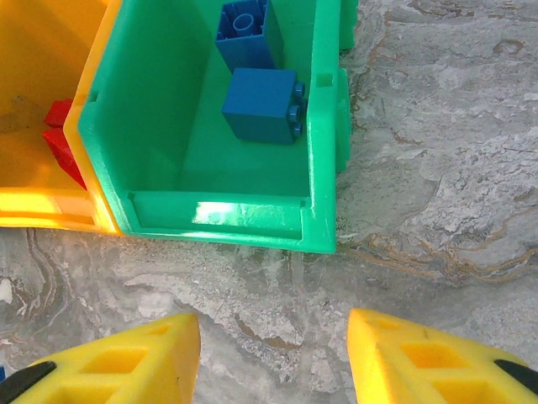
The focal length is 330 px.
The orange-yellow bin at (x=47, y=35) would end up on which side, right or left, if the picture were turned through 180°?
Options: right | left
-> right
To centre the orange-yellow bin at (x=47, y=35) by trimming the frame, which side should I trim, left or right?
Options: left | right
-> right
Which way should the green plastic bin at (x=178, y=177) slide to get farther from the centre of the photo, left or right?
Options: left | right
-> left
